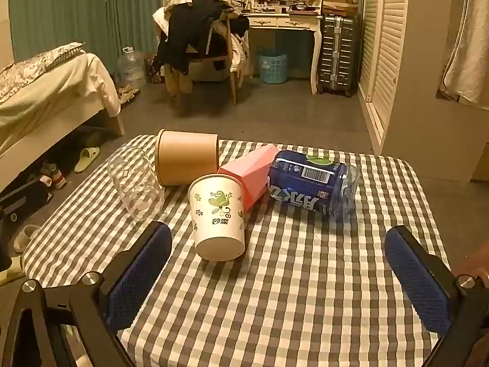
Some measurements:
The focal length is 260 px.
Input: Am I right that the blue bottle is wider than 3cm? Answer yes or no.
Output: Yes.
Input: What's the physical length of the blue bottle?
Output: 11.0cm.
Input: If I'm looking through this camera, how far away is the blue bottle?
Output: 29.9cm.
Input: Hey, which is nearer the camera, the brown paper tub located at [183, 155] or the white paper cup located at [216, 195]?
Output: The white paper cup.
